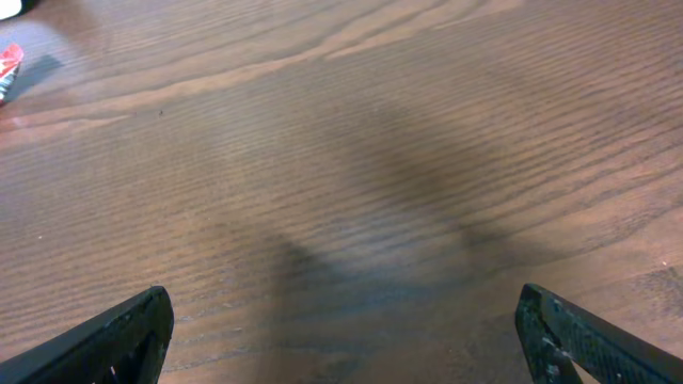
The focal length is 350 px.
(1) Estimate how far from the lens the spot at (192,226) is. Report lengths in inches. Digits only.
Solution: 7.2
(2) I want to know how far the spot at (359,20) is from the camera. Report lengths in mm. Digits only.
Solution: 251
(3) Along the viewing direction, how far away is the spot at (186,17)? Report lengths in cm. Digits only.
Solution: 28.9
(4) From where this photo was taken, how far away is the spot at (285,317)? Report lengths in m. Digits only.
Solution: 0.152
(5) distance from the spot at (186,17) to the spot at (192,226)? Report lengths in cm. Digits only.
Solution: 20.2
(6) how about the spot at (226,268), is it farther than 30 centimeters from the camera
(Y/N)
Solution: N
